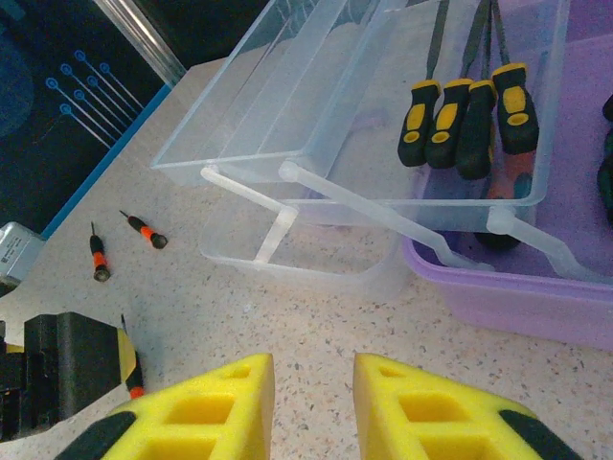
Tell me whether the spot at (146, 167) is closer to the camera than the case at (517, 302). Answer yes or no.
No
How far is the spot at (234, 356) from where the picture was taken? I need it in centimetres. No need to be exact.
28 centimetres
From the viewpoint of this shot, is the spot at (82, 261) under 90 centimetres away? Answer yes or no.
Yes
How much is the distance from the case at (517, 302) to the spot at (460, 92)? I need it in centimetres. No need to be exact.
11 centimetres
